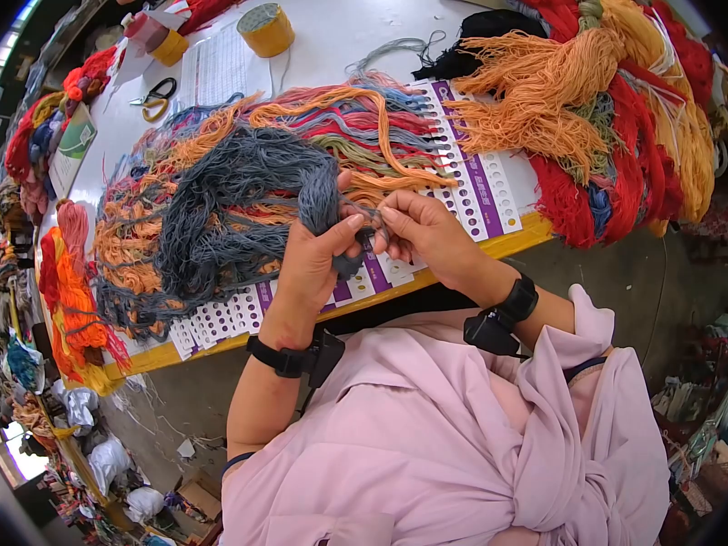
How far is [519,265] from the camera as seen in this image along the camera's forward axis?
960mm

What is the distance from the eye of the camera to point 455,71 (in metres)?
0.31

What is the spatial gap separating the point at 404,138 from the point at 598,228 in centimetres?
31.4

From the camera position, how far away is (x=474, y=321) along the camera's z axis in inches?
11.00

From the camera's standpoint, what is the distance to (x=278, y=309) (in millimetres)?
284

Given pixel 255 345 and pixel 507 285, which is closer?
pixel 507 285

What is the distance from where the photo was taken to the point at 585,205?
11.45 inches

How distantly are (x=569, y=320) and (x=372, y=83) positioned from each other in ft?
1.33

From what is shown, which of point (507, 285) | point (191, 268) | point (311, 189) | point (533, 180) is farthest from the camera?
point (191, 268)

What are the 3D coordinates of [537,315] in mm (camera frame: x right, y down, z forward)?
(190, 46, 263)

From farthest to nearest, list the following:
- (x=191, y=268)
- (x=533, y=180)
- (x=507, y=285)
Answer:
(x=191, y=268) > (x=533, y=180) > (x=507, y=285)

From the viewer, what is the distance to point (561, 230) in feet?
1.05

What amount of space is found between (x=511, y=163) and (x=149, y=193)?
60.6 cm

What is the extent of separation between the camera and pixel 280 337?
0.948ft

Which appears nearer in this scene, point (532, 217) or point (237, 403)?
point (237, 403)

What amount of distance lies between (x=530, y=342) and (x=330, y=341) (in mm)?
239

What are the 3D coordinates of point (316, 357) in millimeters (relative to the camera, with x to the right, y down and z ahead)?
(-57, 102, 325)

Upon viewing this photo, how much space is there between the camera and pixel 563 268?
921 millimetres

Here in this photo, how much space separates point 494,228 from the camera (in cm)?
34.2

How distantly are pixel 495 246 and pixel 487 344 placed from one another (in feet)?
0.45

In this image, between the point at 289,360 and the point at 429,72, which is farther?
the point at 429,72

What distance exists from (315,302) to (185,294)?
25.7cm

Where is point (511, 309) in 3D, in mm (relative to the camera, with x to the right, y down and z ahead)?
(157, 38, 266)
